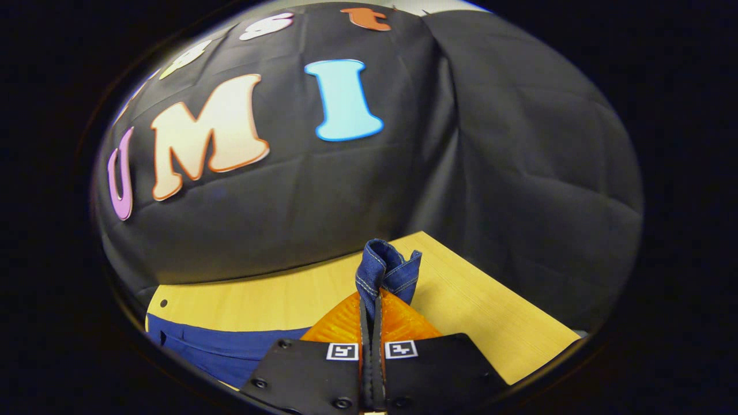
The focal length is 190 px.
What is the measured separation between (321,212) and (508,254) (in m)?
0.745

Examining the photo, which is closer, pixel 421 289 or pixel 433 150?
pixel 421 289

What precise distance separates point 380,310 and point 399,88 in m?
0.575

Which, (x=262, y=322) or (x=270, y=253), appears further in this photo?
(x=270, y=253)

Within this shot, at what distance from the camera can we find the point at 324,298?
356 mm

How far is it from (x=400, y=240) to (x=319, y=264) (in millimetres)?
257

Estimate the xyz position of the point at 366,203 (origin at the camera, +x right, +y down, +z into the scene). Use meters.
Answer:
(-0.007, -0.025, 0.483)

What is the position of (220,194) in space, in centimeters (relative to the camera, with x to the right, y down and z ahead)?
(-35.3, -4.7, 32.9)

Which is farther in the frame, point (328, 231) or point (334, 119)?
point (328, 231)

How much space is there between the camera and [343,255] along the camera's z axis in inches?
20.16

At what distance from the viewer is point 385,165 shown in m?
0.471

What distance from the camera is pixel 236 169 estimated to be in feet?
1.087

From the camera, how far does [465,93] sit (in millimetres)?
489

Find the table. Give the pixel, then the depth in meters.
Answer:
(478, 311), 0.245 meters

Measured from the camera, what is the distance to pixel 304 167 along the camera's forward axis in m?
0.393

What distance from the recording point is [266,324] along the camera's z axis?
0.274 meters

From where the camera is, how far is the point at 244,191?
1.158 ft

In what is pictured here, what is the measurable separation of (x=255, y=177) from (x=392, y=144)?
0.356m

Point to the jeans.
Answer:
(387,270)
